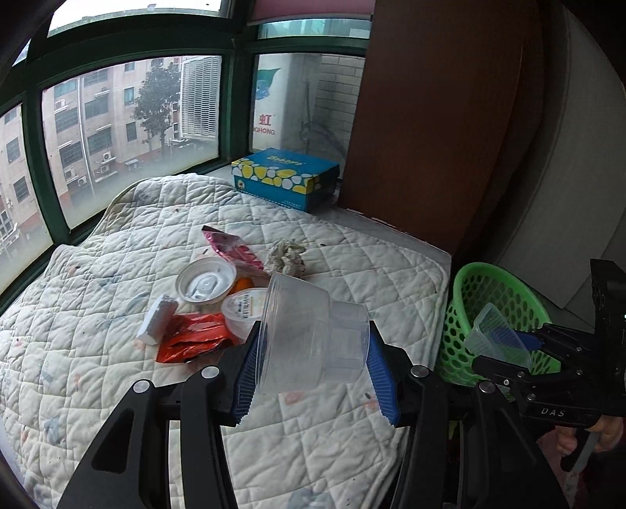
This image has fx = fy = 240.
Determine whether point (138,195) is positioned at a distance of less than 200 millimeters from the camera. no
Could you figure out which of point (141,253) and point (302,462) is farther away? point (141,253)
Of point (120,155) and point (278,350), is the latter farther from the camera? no
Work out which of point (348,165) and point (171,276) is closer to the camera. point (171,276)
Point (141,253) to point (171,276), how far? 106 millimeters
